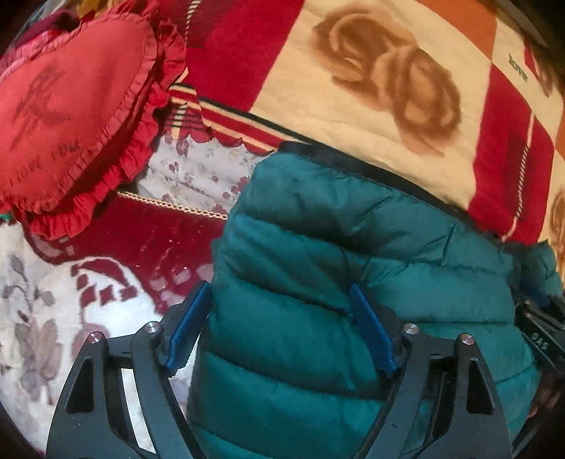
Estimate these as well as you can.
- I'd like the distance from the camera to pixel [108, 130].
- 0.183m
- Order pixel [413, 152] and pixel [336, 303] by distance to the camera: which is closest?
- Pixel [336, 303]
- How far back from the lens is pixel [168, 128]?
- 0.224m
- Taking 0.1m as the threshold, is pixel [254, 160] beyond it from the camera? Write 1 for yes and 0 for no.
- 1
